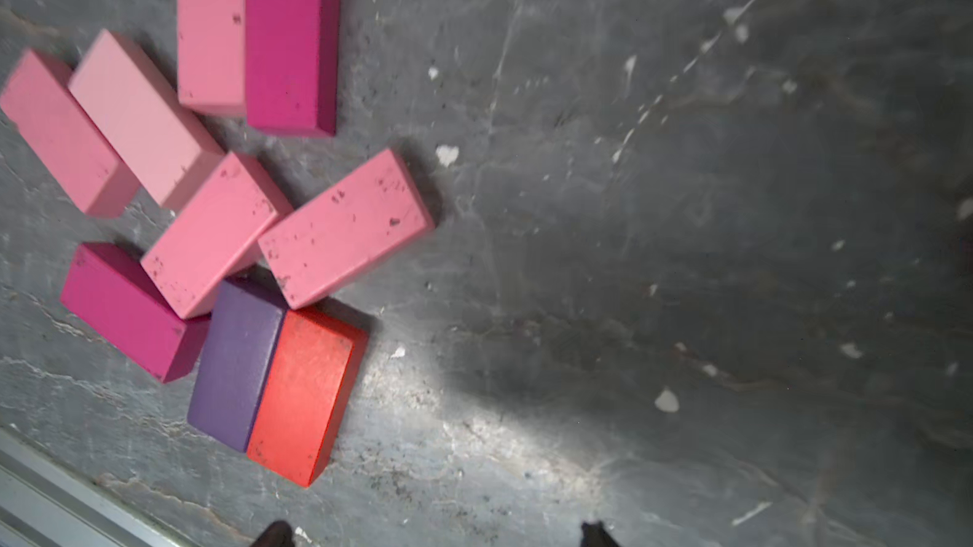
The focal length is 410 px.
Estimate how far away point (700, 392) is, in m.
0.14
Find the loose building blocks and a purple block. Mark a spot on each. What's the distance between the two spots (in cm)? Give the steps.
Loose building blocks: at (220, 230), depth: about 15.6 cm
Purple block: at (240, 361), depth: about 16.1 cm
Gap across the image: about 4.7 cm
Depth gap = 16.1 - 15.6 = 0.5 cm
Total distance = sqrt(gap across the image^2 + depth gap^2) = sqrt(4.7^2 + 0.5^2) = 4.7 cm
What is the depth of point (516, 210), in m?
0.15
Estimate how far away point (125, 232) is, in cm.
18.4
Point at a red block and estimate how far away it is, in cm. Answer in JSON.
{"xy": [304, 394], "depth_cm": 15.7}
